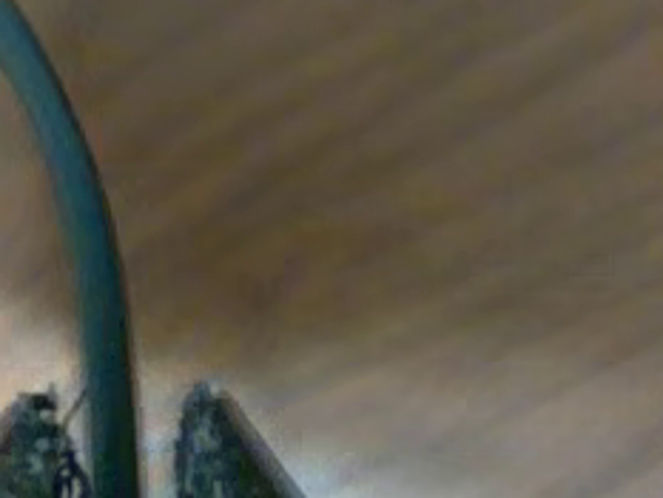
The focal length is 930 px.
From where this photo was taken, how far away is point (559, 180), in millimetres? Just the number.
149

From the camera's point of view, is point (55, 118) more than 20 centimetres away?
no

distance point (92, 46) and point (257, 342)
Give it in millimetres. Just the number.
54

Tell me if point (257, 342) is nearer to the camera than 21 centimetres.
yes

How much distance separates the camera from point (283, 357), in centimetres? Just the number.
14.7

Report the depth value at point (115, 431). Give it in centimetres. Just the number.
14.5

